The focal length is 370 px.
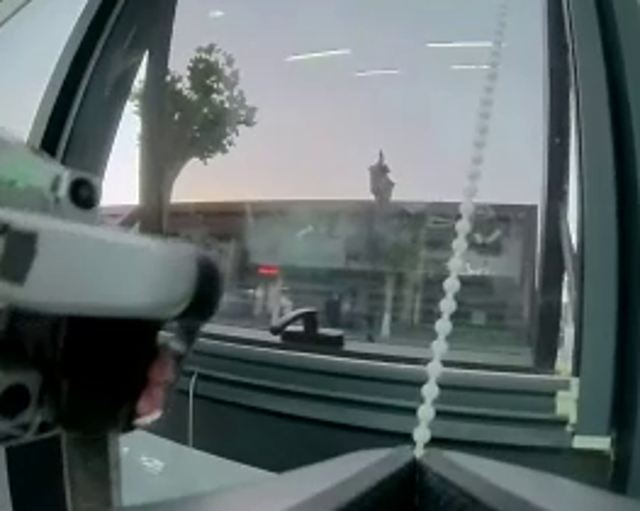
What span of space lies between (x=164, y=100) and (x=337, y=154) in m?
0.388

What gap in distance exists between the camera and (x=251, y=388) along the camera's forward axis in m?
0.376

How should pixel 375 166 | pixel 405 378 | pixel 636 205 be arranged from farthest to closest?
pixel 375 166 > pixel 405 378 > pixel 636 205

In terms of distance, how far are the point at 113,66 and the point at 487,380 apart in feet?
2.676

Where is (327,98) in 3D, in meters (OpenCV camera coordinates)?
(0.004, -0.233, 0.534)

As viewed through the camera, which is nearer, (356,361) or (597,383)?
(597,383)

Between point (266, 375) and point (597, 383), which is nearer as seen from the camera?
point (597, 383)

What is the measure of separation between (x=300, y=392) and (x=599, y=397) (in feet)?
0.908

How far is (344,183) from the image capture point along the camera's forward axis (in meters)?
0.499

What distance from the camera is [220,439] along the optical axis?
1.279 ft

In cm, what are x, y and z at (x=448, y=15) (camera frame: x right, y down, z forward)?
(17.5, -36.8, 48.0)

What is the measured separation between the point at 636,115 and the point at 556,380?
25.2 centimetres

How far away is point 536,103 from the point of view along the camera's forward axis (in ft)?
1.394

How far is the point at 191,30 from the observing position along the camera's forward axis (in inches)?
27.33

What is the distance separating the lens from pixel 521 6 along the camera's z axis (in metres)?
0.439

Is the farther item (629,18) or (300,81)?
(300,81)

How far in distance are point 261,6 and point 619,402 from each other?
2.623 ft

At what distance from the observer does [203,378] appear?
1.318 ft

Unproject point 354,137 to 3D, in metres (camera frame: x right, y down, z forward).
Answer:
(0.043, -0.165, 0.506)

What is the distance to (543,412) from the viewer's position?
25.8 cm

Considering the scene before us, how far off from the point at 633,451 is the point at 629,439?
1.1cm

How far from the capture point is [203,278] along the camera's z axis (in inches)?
4.68

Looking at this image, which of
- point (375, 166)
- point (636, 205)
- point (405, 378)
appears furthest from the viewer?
point (375, 166)
